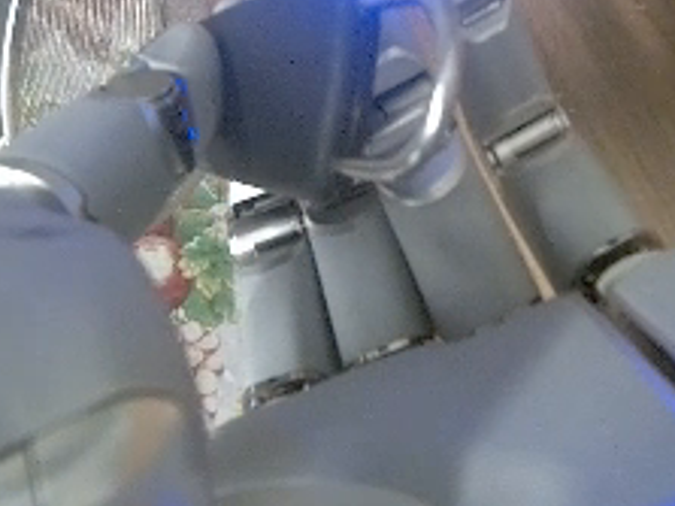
The point at 615,34 or the point at 183,246, farther from camera? point at 183,246
For the log: distance between the point at 615,34 and the point at 183,246 (centimeters)? Round it. Number only. 44
Need depth of the point at 210,383 from the camera. Report lengths in centimeters. Round it. Number only. 55
In this picture, how far from the camera is the point at 216,343 (centimeters)? Round it. Number only. 56
If I drew a straight line from the point at 210,383 to the point at 216,343, how long would it be (centimeters)? Round it. Number only. 3
